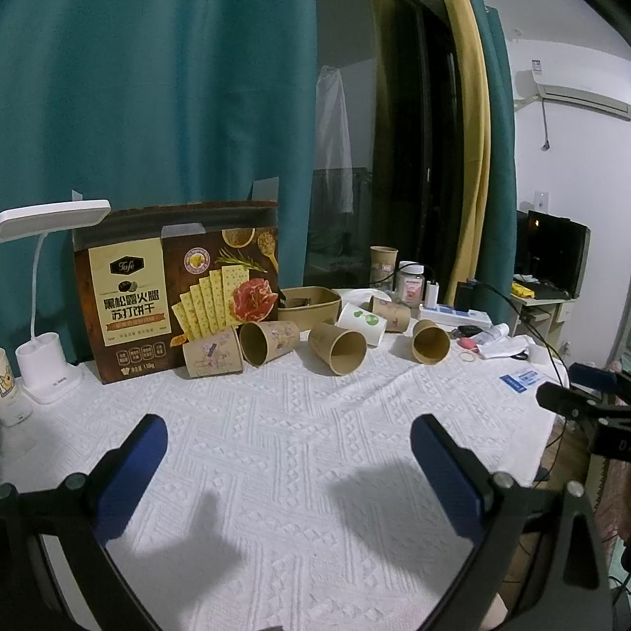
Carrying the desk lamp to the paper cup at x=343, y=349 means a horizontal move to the right in the frame.
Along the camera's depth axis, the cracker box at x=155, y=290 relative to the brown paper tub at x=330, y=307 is closer.
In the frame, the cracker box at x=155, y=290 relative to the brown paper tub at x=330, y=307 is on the left.
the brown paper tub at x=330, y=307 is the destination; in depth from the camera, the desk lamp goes farther
